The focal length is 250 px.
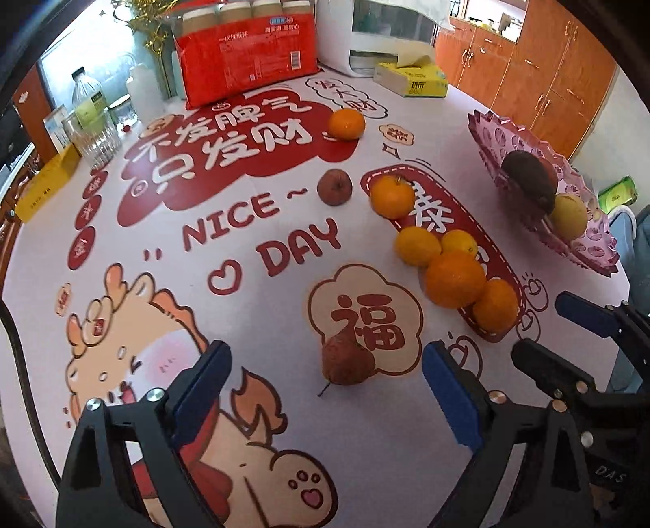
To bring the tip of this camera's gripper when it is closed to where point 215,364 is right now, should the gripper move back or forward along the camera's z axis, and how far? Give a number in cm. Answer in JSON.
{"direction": "back", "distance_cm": 3.5}

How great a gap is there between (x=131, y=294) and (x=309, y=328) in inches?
6.28

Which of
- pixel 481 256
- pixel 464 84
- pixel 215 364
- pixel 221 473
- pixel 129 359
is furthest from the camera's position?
pixel 464 84

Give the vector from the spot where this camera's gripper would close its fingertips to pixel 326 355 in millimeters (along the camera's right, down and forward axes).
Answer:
(2, 10, 7)

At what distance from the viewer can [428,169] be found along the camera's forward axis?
260mm

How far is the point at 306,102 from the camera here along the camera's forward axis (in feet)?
1.09

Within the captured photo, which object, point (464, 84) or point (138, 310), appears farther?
point (464, 84)

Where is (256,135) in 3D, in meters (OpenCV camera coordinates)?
(-0.087, -0.182, 0.279)

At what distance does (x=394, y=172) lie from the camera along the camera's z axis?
25.2 cm

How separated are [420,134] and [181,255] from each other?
34.2 cm

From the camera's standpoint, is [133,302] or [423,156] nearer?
[133,302]

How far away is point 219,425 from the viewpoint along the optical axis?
133mm

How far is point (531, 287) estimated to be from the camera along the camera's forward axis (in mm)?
192

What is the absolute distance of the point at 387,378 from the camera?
0.508ft

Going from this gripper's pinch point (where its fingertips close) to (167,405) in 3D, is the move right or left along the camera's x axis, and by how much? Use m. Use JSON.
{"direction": "left", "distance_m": 0.052}

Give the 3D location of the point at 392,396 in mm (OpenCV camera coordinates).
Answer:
(46, 81, 149)

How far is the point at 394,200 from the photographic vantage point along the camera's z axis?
0.20 metres

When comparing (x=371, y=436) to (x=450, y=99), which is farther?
(x=450, y=99)

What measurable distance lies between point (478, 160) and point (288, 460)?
1.357 feet

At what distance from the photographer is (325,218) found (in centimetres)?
21.4

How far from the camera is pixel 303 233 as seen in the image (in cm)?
20.6

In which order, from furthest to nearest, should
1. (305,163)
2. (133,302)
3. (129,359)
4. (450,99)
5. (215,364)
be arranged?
(450,99)
(305,163)
(133,302)
(129,359)
(215,364)

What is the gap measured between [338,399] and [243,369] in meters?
0.07

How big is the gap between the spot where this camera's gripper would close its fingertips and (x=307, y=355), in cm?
3.6

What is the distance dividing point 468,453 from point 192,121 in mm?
531

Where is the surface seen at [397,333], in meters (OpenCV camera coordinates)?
(0.053, 0.041, 0.169)

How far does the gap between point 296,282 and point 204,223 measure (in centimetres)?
10.6
